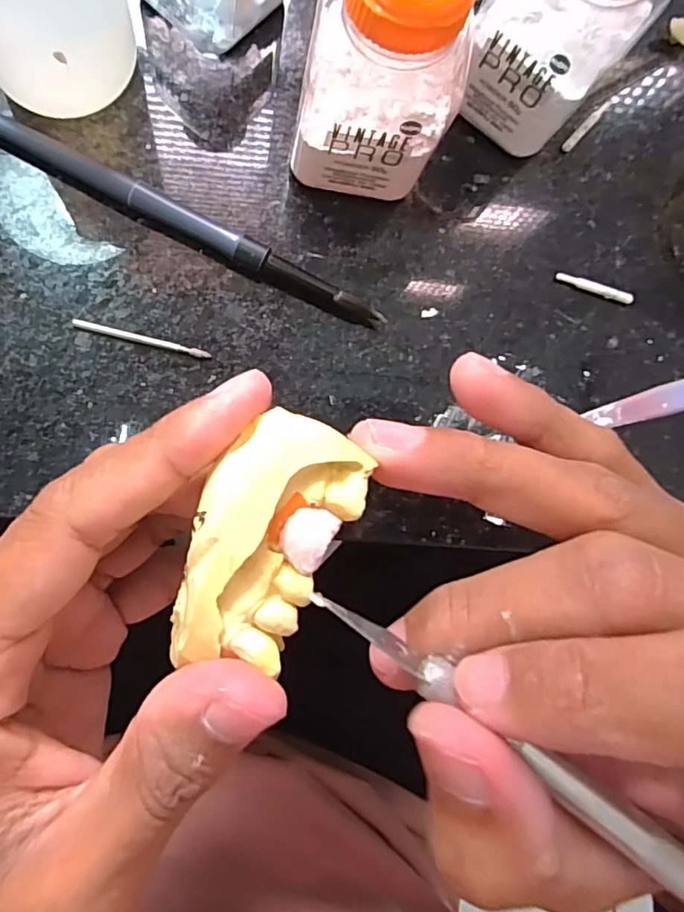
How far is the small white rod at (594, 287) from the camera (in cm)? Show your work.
Opposite edges: (554, 275), (634, 302)
Real size ≈ 2.8 cm
Apparent size = √((634 - 554)² + (302 - 275)²) = 84 px
Focal length ≈ 570 px
Depth = focal length × real size / apparent size = 570 × 2.8 / 84 = 19.0 cm
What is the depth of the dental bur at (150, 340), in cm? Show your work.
Opposite edges: (71, 323), (211, 357)
Real size ≈ 4.4 cm
Apparent size = √((211 - 71)² + (357 - 323)²) = 144 px
Depth = focal length × real size / apparent size = 570 × 4.4 / 144 = 17.4 cm
